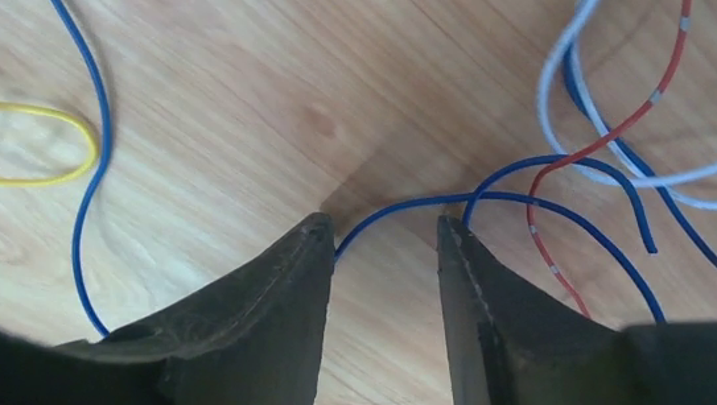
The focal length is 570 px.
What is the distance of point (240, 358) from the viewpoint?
0.08m

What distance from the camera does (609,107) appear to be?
125 millimetres

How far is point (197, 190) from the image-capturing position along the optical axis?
0.15 metres

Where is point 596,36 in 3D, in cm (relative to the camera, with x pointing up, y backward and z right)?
(3.6, -11.6, 5.1)

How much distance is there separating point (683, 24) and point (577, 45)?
0.02 metres

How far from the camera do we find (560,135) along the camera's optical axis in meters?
0.13

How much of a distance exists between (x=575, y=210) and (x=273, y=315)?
0.284ft

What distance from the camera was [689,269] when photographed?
149 mm

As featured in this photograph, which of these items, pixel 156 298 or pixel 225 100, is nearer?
pixel 225 100

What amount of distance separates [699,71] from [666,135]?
0.054 ft

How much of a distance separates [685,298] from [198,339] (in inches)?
5.49

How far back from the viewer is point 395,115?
132 mm

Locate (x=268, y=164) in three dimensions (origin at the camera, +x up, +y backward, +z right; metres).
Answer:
(0.010, -0.144, -0.022)

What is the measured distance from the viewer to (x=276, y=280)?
0.330 ft

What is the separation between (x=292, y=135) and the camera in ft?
0.46

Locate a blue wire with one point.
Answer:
(411, 205)

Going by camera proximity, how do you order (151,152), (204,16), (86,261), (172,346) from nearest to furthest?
(172,346)
(204,16)
(151,152)
(86,261)

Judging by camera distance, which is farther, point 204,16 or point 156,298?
point 156,298
